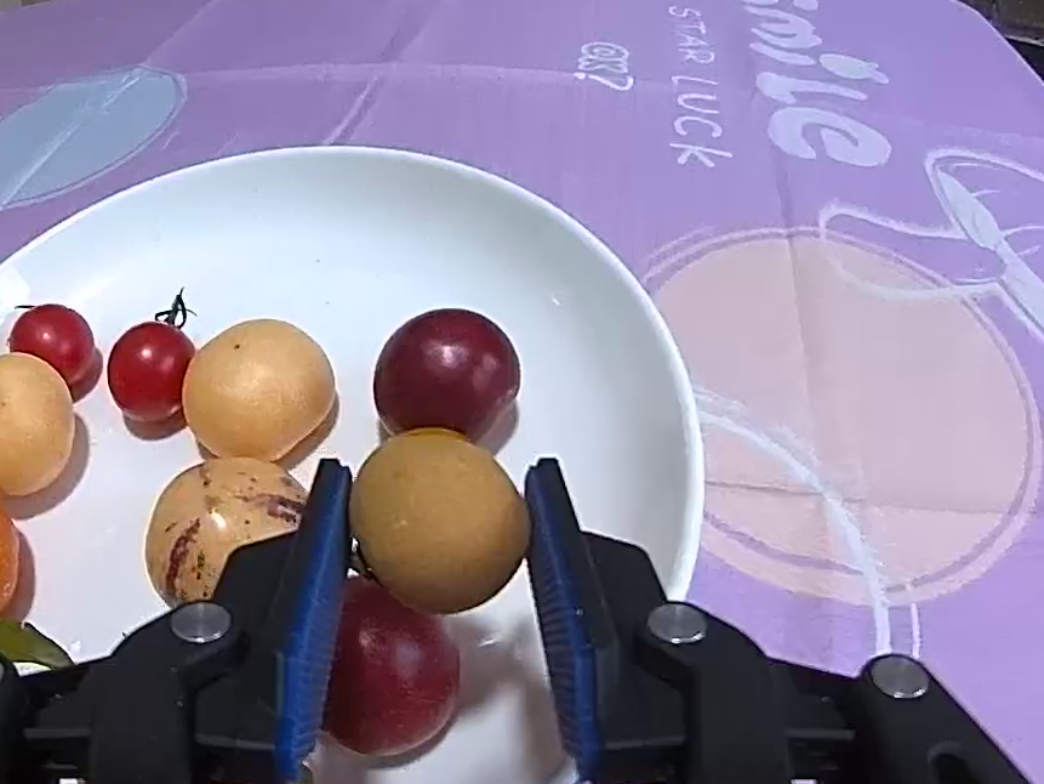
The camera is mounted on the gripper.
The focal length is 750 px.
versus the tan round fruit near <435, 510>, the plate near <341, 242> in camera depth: farther
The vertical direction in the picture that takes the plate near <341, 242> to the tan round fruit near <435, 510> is down.
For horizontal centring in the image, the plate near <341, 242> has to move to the right.
